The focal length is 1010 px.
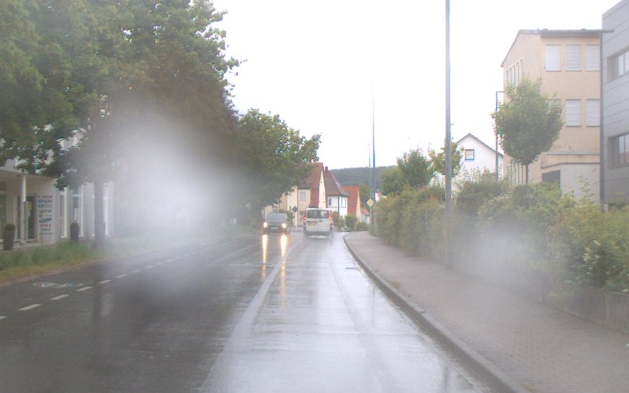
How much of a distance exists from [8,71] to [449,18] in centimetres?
1307

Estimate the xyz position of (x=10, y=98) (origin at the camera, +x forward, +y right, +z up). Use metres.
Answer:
(18.45, -5.51, 1.70)

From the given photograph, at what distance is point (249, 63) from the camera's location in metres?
37.8

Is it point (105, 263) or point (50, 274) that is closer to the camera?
point (50, 274)

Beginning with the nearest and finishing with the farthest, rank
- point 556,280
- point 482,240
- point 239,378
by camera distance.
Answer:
point 239,378 < point 556,280 < point 482,240

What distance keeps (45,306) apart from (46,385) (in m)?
8.19

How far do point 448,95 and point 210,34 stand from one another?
14.5 meters

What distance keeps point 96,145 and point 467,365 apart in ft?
83.9

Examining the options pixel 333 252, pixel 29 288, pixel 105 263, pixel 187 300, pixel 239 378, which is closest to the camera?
pixel 239 378

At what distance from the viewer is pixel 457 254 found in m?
24.8

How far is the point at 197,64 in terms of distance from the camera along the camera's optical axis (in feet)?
115

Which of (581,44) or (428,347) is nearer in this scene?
(428,347)

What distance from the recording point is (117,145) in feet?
111

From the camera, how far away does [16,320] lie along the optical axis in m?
14.3

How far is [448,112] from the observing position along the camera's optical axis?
1005 inches

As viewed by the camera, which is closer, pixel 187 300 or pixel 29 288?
pixel 29 288

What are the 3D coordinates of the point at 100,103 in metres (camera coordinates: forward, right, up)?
(31.58, -6.65, 2.75)

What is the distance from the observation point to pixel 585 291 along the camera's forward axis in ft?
44.0

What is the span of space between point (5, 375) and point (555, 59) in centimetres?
5780

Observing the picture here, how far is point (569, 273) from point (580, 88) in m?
51.2

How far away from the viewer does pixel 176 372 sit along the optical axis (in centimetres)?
981

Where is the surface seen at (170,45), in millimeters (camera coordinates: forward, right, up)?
(34629, -4904, 4900)

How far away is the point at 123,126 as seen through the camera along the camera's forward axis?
3510 centimetres
